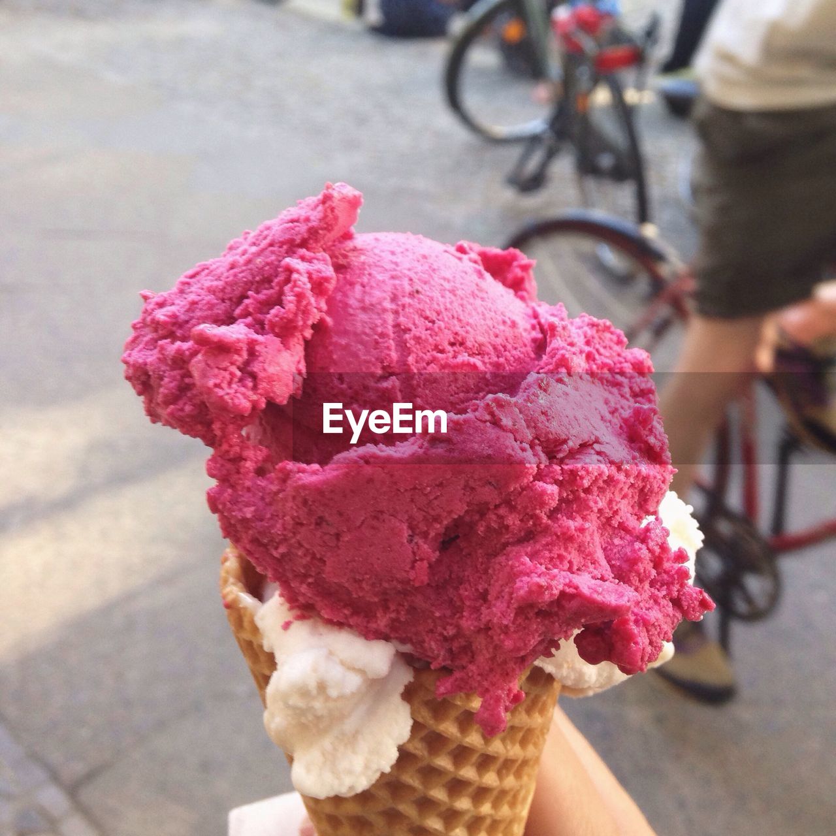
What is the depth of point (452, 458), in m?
0.17
